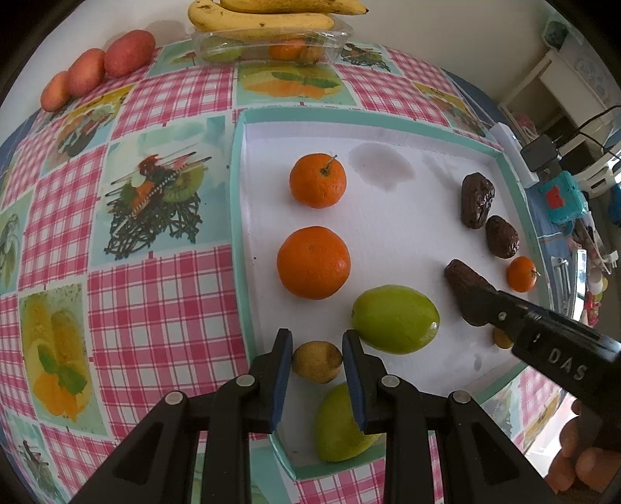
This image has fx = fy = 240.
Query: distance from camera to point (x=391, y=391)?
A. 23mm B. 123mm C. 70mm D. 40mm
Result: C
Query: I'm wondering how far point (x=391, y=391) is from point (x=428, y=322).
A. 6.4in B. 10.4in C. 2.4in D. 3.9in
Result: C
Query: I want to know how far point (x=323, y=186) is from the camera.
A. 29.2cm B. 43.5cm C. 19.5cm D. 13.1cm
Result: D
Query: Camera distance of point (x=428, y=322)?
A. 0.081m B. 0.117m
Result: B
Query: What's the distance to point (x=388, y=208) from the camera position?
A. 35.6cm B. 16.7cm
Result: B
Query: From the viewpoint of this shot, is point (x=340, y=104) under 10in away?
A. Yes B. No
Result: A
